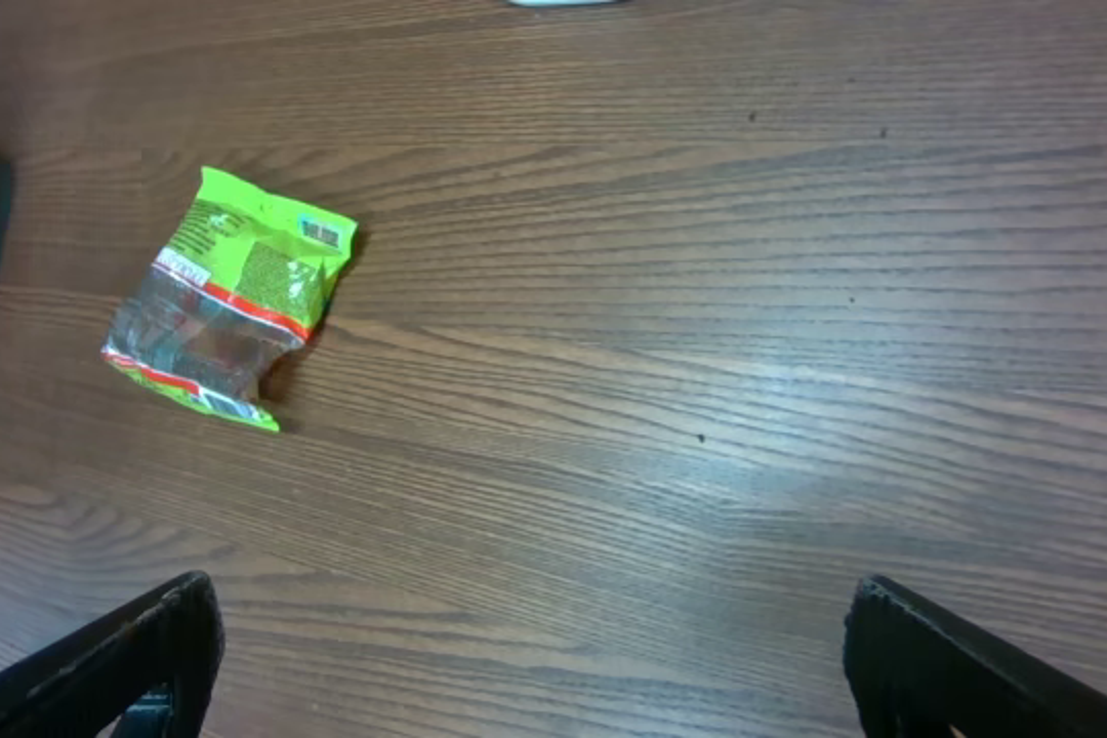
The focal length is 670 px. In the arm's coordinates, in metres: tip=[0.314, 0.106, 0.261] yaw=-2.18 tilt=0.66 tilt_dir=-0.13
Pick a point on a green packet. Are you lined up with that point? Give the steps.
Green packet: at (222, 310)
Going straight down, the gripper lands at: (704, 504)
Error right in the image ≈ -0.309 m
Error up in the image ≈ 0.120 m
Image right, in the arm's axes = (cos(yaw), sin(yaw)) = (cos(-2.18), sin(-2.18)) = (-0.572, -0.820)
Image up, in the arm's axes = (-sin(yaw), cos(yaw)) = (0.820, -0.572)
Move = error right × image right + error up × image up = -0.309 × (-0.572, -0.820) + 0.120 × (0.820, -0.572) = (0.275, 0.185) m
New position = tip + move = (0.314, 0.106) + (0.275, 0.185) = (0.589, 0.291) m
Length of the move = √(0.275² + 0.185²) = 0.331 m
Lined up (within 0.02 m)? 0.331 ≥ 0.02, so no
